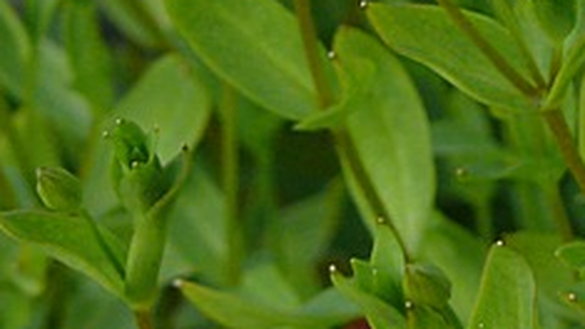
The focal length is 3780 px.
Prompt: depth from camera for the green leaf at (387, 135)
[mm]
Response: 214

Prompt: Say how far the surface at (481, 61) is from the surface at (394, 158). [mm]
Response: 23

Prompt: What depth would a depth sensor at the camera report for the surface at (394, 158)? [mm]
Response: 214

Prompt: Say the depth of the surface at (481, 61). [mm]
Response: 193

